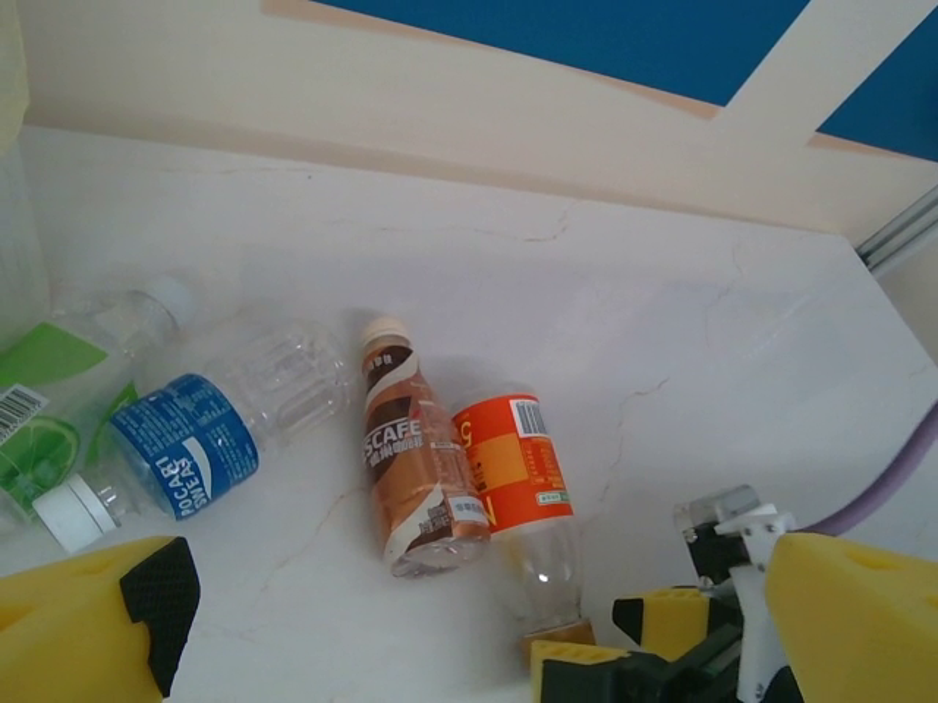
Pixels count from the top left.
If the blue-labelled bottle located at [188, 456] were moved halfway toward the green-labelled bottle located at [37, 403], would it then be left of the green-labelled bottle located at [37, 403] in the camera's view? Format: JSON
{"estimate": "no"}
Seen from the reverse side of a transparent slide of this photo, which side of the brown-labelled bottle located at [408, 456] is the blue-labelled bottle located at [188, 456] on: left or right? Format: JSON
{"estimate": "right"}
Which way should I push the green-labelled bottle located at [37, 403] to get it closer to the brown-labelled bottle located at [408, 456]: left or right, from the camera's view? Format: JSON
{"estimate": "right"}
